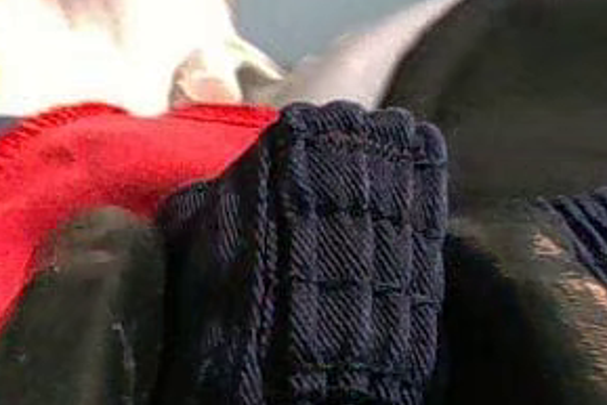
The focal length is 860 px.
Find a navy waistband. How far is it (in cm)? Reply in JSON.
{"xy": [305, 257], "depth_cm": 7.7}
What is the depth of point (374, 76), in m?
0.152
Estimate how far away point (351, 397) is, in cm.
7.3
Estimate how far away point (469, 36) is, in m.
0.157
